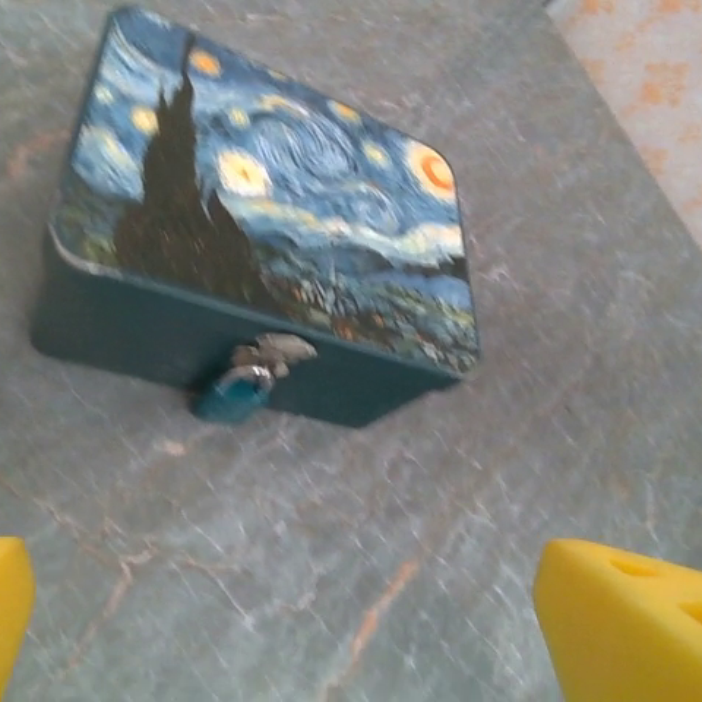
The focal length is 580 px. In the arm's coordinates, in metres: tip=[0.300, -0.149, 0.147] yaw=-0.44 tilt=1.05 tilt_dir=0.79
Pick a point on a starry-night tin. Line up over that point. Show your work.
Starry-night tin: at (234, 205)
Where the gripper would land: (92, 619)
Offset right in the picture: about 0.013 m
Offset up in the picture: about 0.132 m
Picture right, in the arm's axes = (cos(yaw), sin(yaw)) = (cos(-0.44), sin(-0.44)) = (0.905, -0.426)
Picture up, in the arm's axes = (-sin(yaw), cos(yaw)) = (0.426, 0.905)
Move = offset right * picture right + offset up * picture up = 0.013 * (0.905, -0.426) + 0.132 * (0.426, 0.905) = (0.068, 0.114) m
Target = tip + move = (0.300, -0.149) + (0.068, 0.114) = (0.368, -0.035) m
Length of the move = sqrt(0.068^2 + 0.114^2) = 0.133 m
Lined up to begin with (within 0.02 m)? 0.133 >= 0.02, so no
